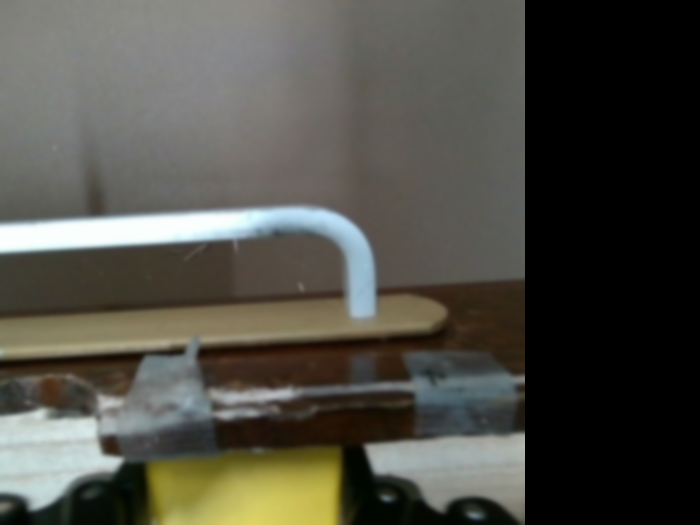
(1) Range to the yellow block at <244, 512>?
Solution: 124 millimeters
